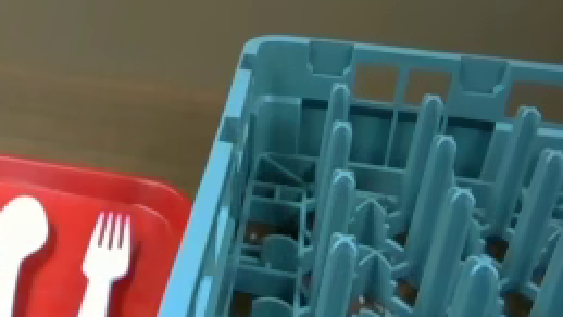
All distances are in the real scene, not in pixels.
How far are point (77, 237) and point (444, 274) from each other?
20.5 centimetres

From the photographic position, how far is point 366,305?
0.393m

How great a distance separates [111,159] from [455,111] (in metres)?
0.239

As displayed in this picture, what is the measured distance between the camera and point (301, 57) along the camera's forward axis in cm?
47.3

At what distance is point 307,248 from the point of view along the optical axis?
408 mm

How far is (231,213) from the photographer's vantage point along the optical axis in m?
0.351

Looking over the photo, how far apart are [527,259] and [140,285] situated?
0.696 ft

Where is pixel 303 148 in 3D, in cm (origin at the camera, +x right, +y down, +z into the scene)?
(1.3, -0.7, 50.3)

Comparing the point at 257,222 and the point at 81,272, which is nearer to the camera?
the point at 81,272

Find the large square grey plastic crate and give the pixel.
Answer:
(540,265)

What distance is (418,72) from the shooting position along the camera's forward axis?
48.5 centimetres

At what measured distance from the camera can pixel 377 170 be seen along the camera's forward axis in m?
0.493

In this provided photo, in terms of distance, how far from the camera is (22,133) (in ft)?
1.740

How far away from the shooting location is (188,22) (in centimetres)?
59.4

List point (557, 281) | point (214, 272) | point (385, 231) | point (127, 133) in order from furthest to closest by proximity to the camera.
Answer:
point (127, 133)
point (385, 231)
point (557, 281)
point (214, 272)

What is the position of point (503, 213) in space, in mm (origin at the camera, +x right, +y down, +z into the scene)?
(132, 33, 469)

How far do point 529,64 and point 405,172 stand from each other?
10.1cm

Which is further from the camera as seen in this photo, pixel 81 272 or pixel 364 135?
pixel 364 135
